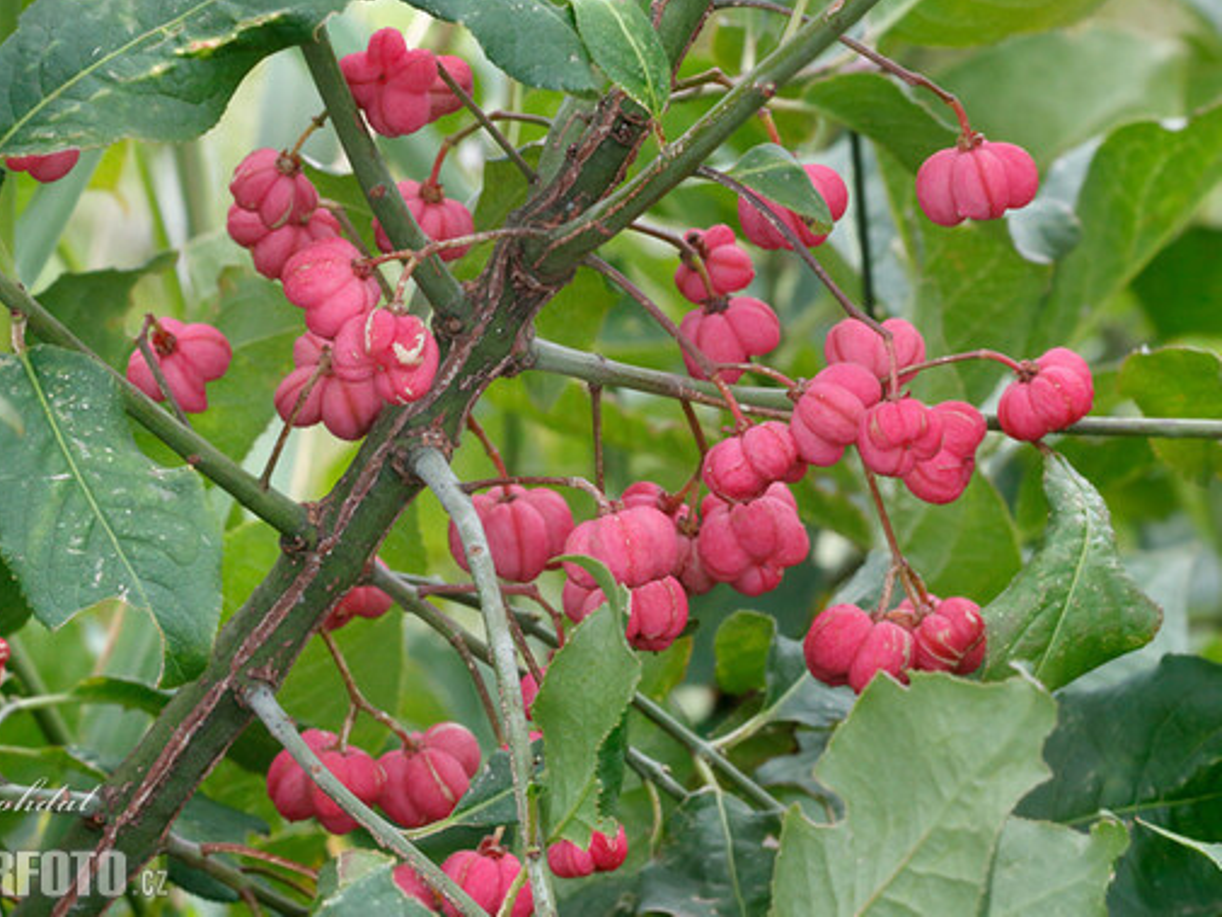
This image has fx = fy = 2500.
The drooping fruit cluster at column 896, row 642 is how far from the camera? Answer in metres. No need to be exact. 0.28 metres.
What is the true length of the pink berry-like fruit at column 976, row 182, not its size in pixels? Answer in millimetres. 14 millimetres.
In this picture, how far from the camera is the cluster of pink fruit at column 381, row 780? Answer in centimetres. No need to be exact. 30 centimetres.
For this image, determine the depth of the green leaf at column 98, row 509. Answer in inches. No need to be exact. 10 inches.
